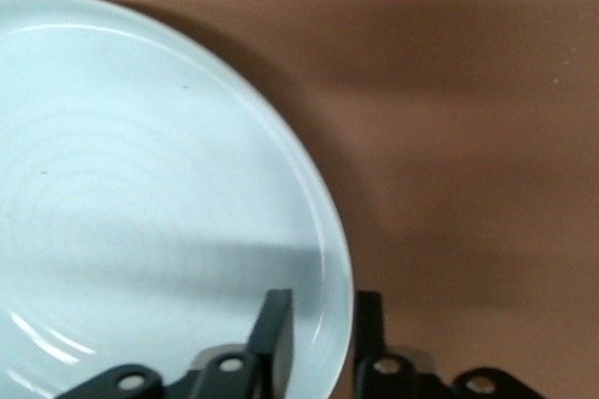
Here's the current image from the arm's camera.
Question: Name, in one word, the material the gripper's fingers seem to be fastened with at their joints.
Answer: Metal

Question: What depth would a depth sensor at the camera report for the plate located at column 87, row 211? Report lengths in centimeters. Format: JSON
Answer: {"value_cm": 18.6}

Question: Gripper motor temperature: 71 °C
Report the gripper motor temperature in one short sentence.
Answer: The gripper motor temperature is 71 °C.

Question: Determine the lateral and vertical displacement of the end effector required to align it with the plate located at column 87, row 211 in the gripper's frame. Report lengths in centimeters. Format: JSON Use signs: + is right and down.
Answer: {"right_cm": -8.2, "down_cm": -2.8}

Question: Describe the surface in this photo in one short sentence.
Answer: The surface is plain and brown, with a few small specks on it.

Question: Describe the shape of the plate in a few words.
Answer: Round and shallow

